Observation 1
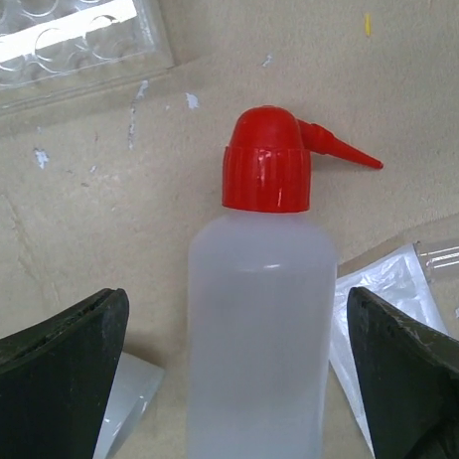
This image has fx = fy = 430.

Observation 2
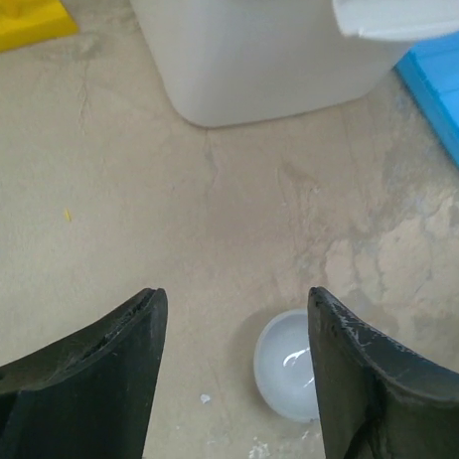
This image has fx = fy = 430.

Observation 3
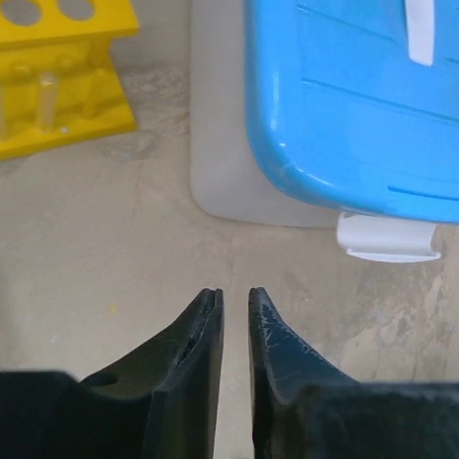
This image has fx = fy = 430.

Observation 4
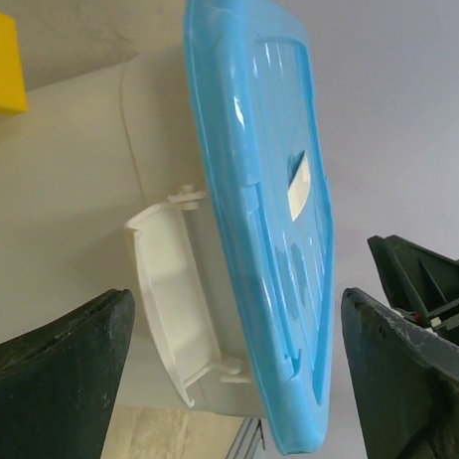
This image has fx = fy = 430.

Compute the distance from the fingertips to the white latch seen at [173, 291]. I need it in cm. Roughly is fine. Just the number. 4
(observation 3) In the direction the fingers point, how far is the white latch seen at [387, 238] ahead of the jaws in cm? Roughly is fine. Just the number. 9
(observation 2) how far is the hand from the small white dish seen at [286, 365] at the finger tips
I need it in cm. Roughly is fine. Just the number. 14
